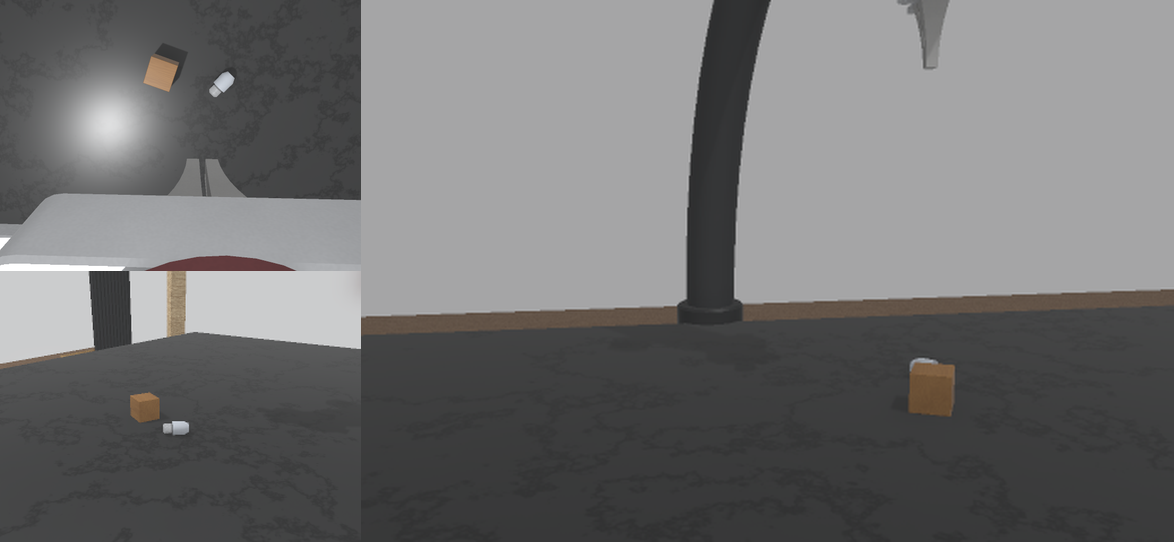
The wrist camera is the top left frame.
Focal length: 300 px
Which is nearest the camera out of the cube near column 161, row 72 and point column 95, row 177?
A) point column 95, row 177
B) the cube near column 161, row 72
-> B)
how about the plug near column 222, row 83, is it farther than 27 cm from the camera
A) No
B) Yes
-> B)
